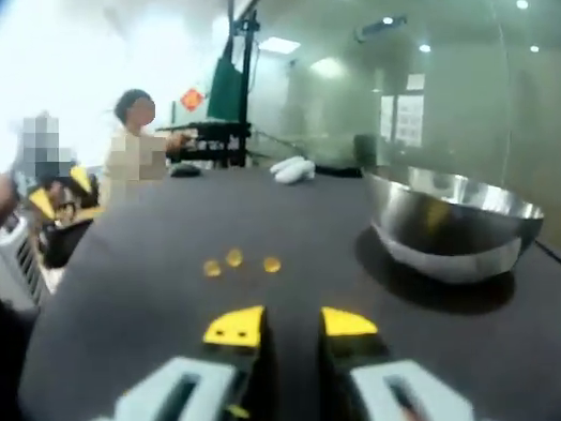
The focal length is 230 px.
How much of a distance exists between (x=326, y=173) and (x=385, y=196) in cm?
57.8

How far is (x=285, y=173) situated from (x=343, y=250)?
34.0 cm

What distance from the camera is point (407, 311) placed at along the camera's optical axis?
14.2 centimetres

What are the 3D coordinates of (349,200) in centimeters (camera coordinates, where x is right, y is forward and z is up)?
(13.9, 43.8, 1.9)

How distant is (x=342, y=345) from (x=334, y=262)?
14.7 centimetres

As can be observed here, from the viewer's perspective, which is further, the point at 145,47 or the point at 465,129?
the point at 145,47

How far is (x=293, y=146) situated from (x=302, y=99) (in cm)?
25.9

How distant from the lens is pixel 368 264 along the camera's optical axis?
0.21 m

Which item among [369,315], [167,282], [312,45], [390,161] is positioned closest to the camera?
[369,315]

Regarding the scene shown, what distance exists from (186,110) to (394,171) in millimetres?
4028

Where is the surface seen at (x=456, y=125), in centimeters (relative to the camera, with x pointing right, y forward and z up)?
(42.2, 39.1, 20.4)

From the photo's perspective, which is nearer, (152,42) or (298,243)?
(298,243)

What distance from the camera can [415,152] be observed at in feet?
1.74

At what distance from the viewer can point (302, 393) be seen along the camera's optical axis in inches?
3.44

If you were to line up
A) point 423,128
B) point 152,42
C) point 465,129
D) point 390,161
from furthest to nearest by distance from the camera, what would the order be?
point 152,42
point 390,161
point 423,128
point 465,129

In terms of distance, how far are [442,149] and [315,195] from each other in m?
0.36

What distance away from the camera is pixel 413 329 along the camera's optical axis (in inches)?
4.86

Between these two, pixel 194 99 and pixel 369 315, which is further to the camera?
pixel 194 99

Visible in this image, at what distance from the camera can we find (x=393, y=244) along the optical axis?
0.17 meters

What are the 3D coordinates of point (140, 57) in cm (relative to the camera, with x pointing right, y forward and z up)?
(-242.7, 259.9, 256.3)

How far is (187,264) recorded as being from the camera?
0.20 metres

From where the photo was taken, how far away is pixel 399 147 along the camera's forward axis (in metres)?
0.58

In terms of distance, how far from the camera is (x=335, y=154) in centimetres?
86.9
